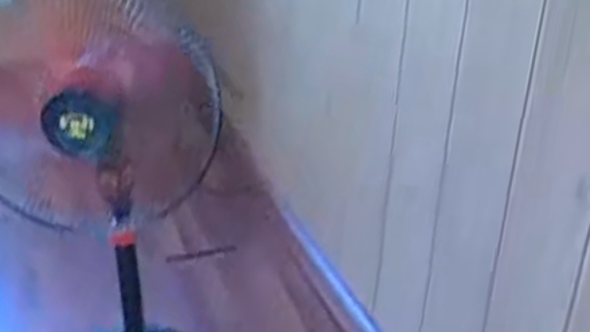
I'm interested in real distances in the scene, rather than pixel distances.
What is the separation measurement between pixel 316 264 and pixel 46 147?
922 millimetres

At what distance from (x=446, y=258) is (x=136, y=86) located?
63.8 centimetres

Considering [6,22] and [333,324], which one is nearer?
[6,22]

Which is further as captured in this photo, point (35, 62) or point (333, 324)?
point (333, 324)

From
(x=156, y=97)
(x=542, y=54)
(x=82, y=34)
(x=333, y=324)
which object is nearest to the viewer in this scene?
(x=542, y=54)

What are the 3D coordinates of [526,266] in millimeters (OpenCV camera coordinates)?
(407, 179, 1594)

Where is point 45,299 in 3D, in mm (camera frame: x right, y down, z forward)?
(-620, 330, 2132)

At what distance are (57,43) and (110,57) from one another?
3.69 inches

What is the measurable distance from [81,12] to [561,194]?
87.1 cm

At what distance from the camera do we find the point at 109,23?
1422 millimetres

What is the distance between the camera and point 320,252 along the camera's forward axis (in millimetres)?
2128

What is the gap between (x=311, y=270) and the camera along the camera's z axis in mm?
2196

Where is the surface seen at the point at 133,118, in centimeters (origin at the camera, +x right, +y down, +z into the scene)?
(-31.7, -9.2, 170.3)

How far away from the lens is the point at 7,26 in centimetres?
150.4

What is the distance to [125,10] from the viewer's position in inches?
54.55

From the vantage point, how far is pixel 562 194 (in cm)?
156.4

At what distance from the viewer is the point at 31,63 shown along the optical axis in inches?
59.91

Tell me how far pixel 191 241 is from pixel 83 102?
3.135ft

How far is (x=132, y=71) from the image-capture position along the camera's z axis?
60.29 inches

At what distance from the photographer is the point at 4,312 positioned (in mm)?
2006

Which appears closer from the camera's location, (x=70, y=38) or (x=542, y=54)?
(x=542, y=54)

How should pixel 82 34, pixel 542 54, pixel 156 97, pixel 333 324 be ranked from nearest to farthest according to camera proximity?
pixel 542 54, pixel 82 34, pixel 156 97, pixel 333 324

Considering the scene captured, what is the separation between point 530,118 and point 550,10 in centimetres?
24.5
